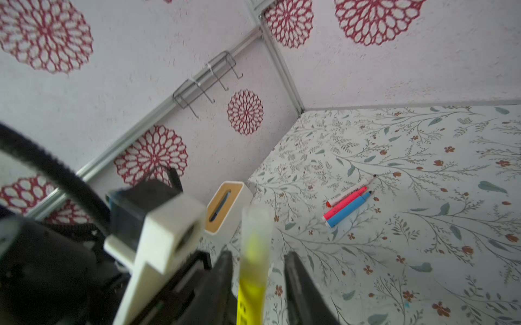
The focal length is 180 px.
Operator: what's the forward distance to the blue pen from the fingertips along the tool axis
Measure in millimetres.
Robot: About 252 millimetres
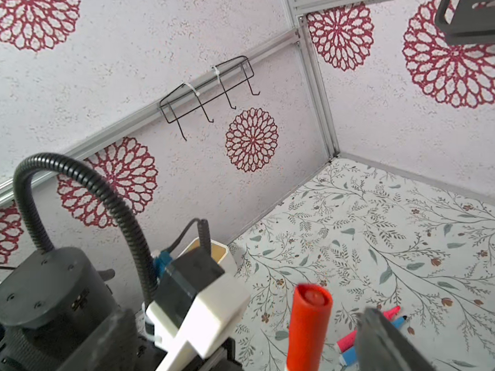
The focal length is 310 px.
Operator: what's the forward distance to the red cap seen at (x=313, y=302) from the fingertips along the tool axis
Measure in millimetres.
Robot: About 33 millimetres
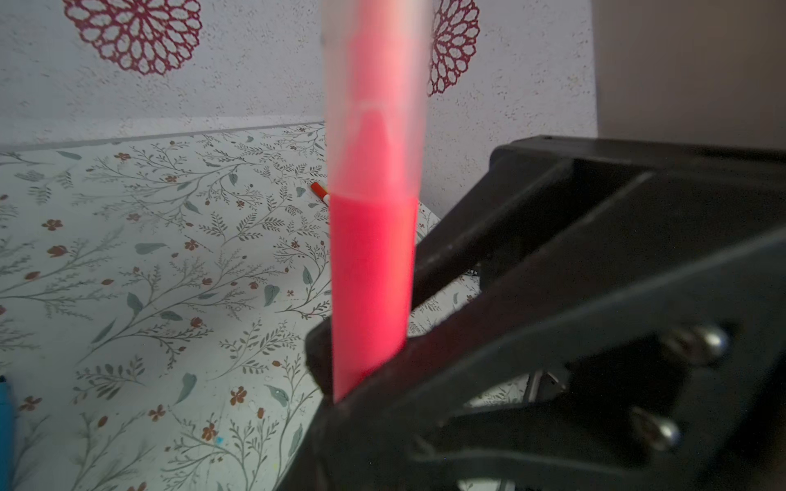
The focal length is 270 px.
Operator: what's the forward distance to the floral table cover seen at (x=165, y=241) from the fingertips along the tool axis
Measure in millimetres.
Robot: About 270 millimetres
